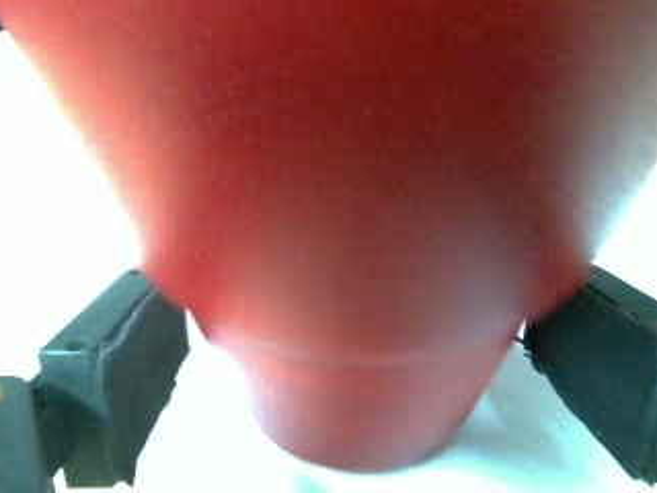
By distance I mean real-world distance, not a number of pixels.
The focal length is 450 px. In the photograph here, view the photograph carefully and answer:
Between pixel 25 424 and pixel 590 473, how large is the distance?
0.417 ft

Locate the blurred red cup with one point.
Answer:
[345, 185]

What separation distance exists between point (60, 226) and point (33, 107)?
0.14 meters

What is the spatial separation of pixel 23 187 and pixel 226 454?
0.555ft

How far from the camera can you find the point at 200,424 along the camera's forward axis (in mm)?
126

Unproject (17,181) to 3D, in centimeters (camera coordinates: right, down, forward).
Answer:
(-15.1, -3.1, 21.2)

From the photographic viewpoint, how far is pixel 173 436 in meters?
0.12

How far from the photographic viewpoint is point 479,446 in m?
0.12

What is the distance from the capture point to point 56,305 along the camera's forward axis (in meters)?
0.16

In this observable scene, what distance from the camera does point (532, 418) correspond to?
125 millimetres

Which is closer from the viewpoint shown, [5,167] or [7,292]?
[7,292]

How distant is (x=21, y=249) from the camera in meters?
0.18

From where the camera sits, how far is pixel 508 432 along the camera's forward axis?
122mm

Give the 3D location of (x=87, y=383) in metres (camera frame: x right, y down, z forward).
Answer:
(-0.034, 0.019, 0.062)

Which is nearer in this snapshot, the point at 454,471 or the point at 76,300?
the point at 454,471

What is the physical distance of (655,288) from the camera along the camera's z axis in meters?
0.16

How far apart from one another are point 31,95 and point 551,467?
0.34m

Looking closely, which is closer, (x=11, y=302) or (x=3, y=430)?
(x=3, y=430)
